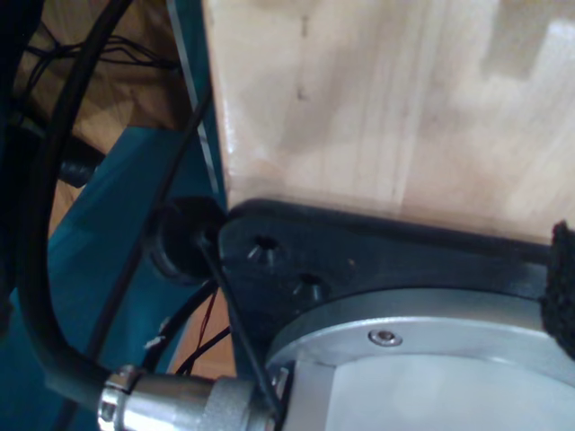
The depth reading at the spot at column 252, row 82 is 0.109 meters.
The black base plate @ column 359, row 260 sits 0.133 meters from the camera.
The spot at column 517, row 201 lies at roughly 0.116 meters from the camera.
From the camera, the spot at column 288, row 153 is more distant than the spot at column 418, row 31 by 0.026 meters.
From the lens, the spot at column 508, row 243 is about 0.123 meters away.
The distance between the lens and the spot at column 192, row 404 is 0.150 meters.
